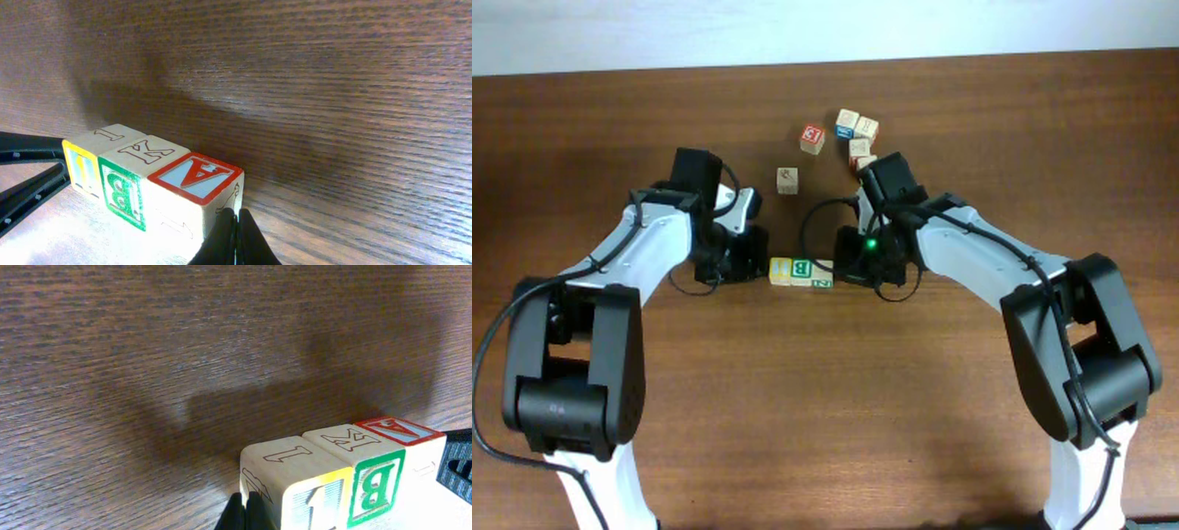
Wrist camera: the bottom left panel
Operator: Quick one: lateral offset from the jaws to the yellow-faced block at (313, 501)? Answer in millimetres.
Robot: right: 23 mm
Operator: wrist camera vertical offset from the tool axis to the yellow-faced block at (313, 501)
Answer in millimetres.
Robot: up: 6 mm
